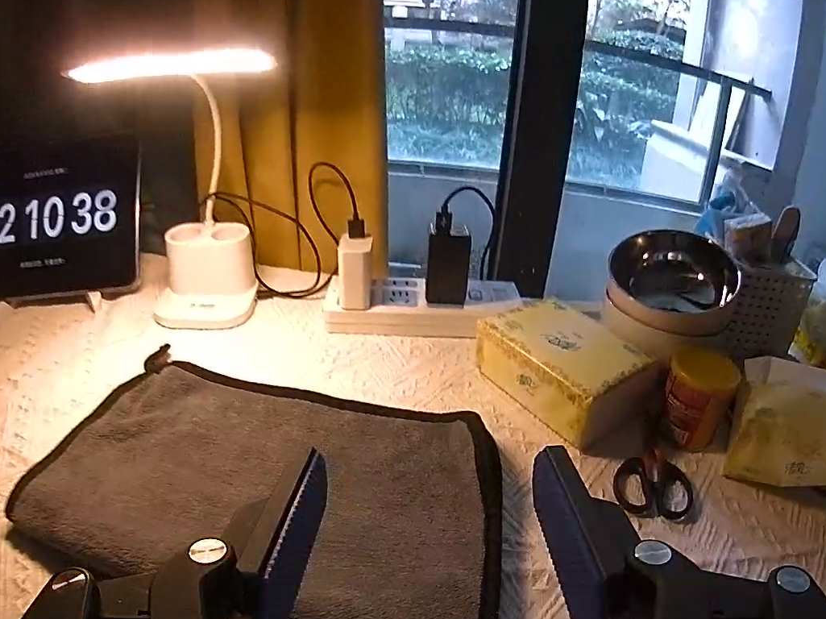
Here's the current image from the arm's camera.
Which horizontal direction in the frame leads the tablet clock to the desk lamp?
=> Right
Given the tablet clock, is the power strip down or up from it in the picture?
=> Down
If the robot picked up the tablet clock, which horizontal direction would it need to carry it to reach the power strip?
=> Right
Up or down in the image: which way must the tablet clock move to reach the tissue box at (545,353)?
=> Down
